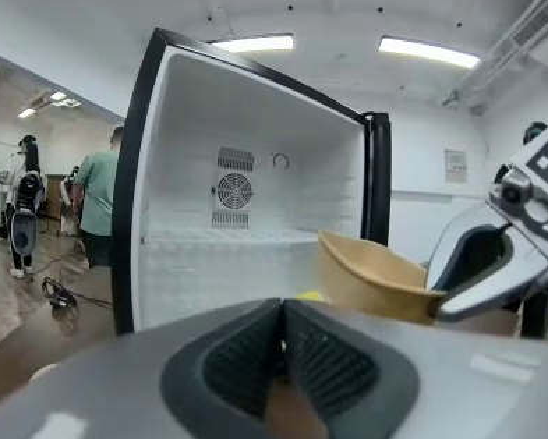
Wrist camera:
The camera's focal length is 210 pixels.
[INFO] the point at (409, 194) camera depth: 305.0 cm
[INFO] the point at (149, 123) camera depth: 20.0 cm
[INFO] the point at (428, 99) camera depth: 288.7 cm
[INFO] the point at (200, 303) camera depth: 45.5 cm
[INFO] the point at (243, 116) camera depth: 37.9 cm
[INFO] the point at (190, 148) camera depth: 42.2 cm
